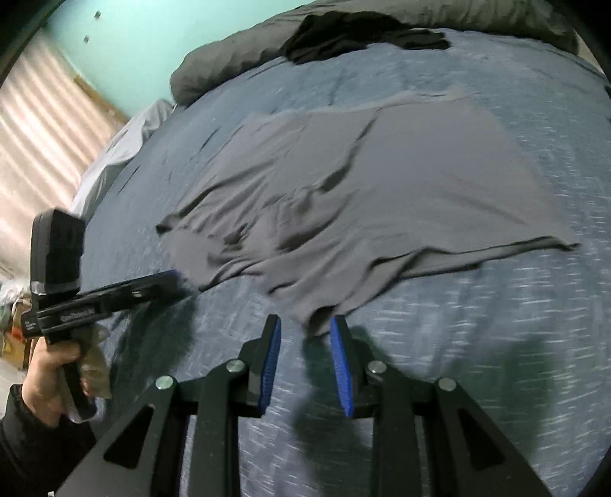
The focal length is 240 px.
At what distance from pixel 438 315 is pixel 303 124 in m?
0.250

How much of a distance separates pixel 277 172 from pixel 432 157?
0.475 ft

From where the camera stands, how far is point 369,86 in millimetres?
258

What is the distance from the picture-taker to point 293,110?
11.61 inches

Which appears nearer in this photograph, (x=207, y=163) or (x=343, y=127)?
(x=343, y=127)

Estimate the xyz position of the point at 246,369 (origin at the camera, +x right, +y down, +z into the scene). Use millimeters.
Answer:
(-22, 39, 77)

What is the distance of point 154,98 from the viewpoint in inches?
42.12

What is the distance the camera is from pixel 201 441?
0.043 meters

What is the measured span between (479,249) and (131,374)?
1.095 feet

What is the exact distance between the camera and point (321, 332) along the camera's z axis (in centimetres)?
13.6

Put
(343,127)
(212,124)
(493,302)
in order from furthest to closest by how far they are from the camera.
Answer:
(212,124) → (343,127) → (493,302)

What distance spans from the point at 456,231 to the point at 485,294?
4.4cm

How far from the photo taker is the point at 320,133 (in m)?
0.225

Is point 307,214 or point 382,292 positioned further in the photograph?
point 307,214

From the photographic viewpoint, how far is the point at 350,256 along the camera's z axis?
0.146 m

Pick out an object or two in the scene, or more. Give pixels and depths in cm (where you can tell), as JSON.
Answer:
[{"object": "rolled dark duvet", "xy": [248, 57]}, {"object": "grey garment", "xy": [382, 183], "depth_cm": 16.5}]

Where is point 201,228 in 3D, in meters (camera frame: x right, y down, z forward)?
(-0.116, -0.039, 0.240)

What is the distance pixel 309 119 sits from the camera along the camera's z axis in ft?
0.819
